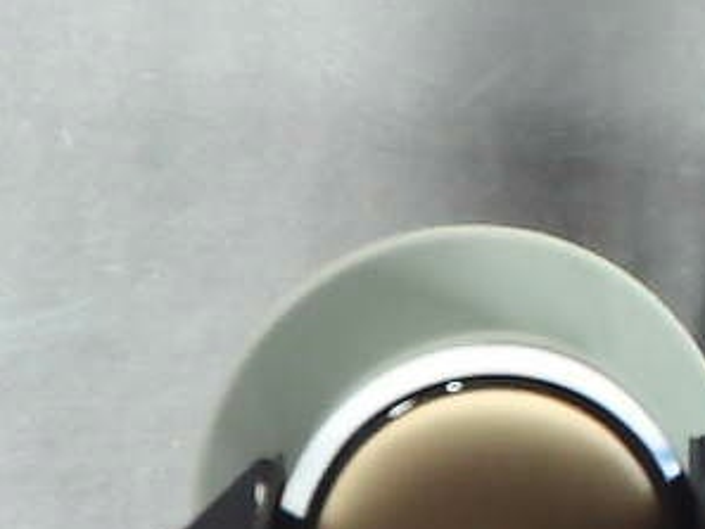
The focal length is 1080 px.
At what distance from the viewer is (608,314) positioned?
0.444 ft

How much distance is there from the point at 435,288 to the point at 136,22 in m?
0.35

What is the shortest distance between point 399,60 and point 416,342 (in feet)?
1.07

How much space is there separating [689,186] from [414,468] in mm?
335

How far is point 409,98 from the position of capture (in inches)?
17.09

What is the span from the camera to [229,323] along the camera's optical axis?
43.1 cm

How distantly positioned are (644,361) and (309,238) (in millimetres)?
299

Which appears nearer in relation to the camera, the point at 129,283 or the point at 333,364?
the point at 333,364

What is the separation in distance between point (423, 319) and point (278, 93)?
1.060 ft

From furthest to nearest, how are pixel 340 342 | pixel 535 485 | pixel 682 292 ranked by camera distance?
pixel 682 292, pixel 340 342, pixel 535 485

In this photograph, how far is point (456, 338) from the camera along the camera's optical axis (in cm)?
12.1

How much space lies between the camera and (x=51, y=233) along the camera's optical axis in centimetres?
44.2

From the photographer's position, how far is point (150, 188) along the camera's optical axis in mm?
440

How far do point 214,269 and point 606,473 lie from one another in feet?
1.09

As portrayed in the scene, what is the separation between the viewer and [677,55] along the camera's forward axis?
0.42 metres

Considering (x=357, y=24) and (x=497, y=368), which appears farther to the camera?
(x=357, y=24)

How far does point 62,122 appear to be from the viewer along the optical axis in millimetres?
448

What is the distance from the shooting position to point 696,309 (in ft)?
1.35

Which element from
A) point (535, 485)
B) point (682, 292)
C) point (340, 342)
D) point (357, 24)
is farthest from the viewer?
point (357, 24)

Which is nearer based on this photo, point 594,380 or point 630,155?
point 594,380

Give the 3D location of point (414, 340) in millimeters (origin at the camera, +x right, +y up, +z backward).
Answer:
(7, -9, -126)

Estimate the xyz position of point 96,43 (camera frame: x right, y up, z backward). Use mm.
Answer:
(-102, 89, -450)

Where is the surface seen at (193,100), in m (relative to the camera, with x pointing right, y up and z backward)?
(-0.063, 0.066, -0.443)
